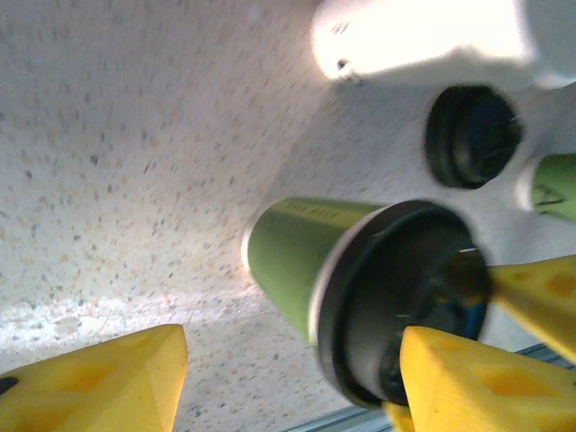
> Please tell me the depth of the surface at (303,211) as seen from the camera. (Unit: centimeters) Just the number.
17.8
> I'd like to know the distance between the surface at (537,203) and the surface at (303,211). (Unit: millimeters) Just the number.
307
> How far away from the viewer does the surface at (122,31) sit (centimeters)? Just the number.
16.7
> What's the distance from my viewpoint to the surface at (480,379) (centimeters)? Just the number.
6.8
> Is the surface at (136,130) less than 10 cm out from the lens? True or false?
False.
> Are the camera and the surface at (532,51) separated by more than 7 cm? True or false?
True.
